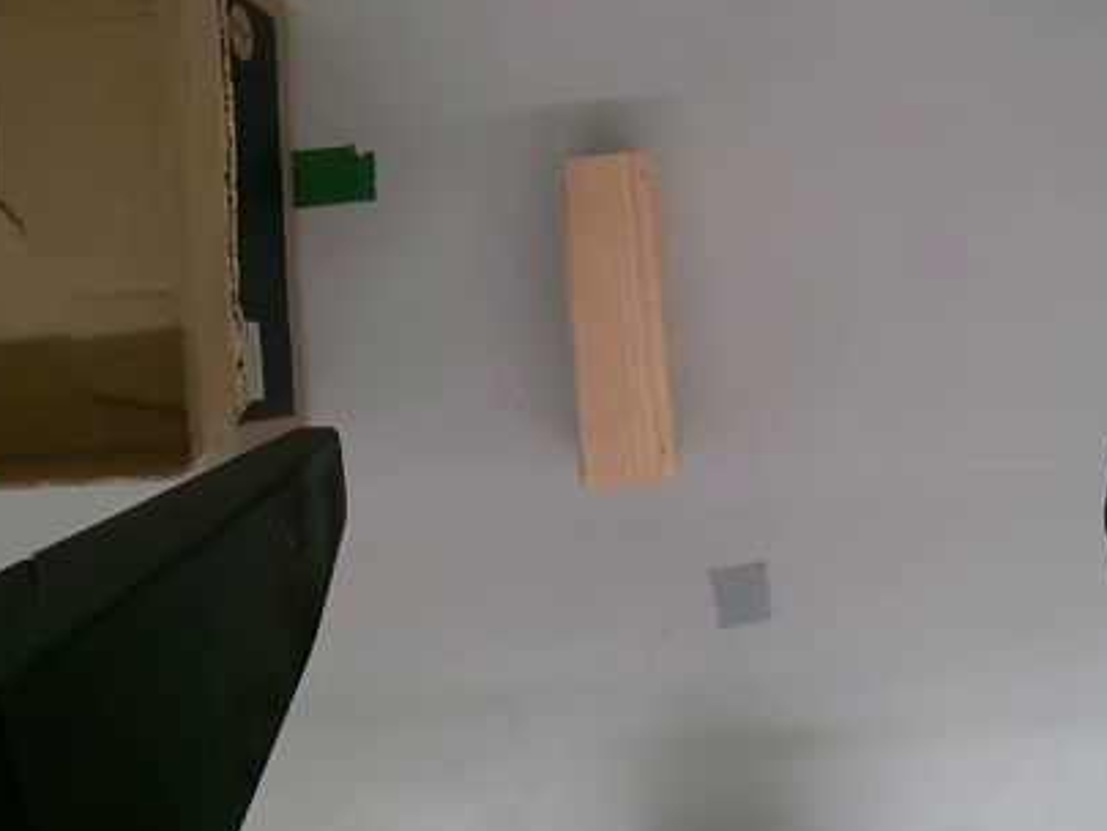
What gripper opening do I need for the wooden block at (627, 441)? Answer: Somewhere near 34 millimetres.
